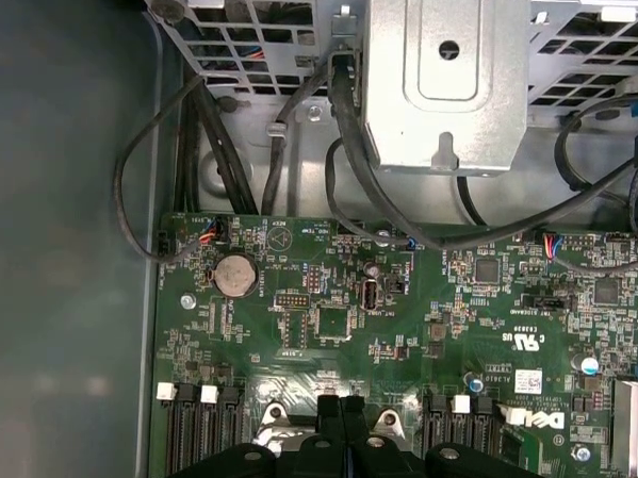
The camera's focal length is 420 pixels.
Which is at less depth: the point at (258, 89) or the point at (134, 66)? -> The point at (134, 66).
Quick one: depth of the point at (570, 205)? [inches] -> 7.5 inches.
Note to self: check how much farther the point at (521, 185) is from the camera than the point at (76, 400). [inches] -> 2.8 inches.
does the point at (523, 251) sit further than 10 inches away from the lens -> No.
